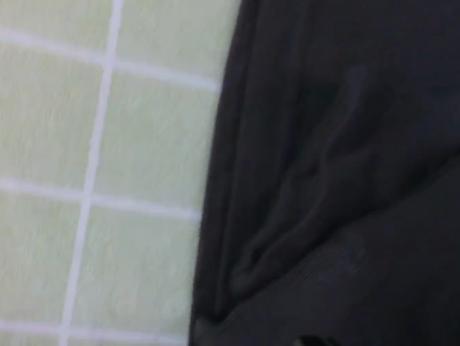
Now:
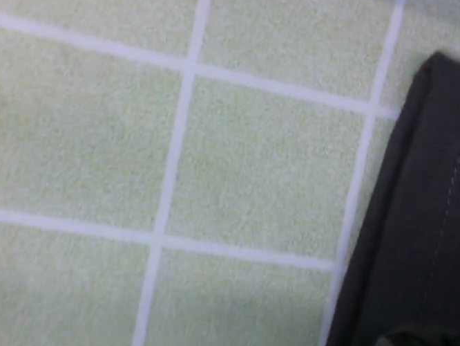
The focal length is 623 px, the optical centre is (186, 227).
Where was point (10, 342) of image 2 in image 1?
out of view
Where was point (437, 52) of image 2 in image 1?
out of view
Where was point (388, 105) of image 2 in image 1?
out of view
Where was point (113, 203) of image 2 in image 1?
out of view
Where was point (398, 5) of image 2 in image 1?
out of view
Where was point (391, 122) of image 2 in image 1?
out of view
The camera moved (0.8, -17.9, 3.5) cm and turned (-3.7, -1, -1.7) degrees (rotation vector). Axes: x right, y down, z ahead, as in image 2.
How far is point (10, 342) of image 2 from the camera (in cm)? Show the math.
Match in image 1: out of view, so can't triangulate
Depth by eye ≈ 13.4 cm
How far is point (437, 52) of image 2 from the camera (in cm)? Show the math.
Match in image 1: out of view, so can't triangulate
Depth by eye ≈ 15.2 cm
